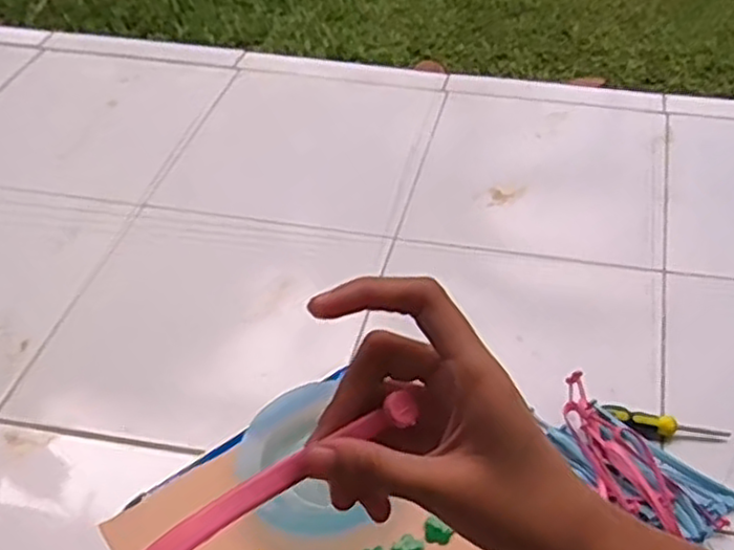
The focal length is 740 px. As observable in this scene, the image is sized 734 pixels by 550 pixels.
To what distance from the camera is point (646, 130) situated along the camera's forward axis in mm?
1216

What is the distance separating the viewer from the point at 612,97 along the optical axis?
48.40 inches

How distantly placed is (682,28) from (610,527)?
6.174ft

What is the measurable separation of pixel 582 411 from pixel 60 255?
74.7 centimetres

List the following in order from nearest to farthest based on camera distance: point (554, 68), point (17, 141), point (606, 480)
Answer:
point (606, 480) → point (17, 141) → point (554, 68)

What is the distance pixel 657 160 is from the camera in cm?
115.7

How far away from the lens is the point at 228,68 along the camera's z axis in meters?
1.42

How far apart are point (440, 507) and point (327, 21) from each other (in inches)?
72.55

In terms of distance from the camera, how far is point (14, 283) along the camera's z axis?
1.09 m

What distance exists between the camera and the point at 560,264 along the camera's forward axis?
1.03m

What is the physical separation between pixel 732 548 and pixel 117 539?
0.58 m

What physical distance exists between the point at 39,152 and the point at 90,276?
34.4 centimetres

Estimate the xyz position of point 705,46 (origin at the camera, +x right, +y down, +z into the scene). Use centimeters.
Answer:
(84.5, -56.8, 179.0)

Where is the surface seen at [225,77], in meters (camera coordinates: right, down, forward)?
(-0.236, -0.345, 1.407)

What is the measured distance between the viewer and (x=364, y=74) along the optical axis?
1.35 meters

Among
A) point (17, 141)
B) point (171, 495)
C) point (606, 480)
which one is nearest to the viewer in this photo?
point (171, 495)

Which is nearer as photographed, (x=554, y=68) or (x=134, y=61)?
(x=134, y=61)

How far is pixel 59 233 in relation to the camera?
114.6cm

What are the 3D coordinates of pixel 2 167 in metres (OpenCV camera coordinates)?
(-0.556, -0.162, 1.290)

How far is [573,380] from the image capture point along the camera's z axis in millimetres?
829

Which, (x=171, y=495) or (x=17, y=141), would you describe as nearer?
(x=171, y=495)

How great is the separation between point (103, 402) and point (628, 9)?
1624 mm
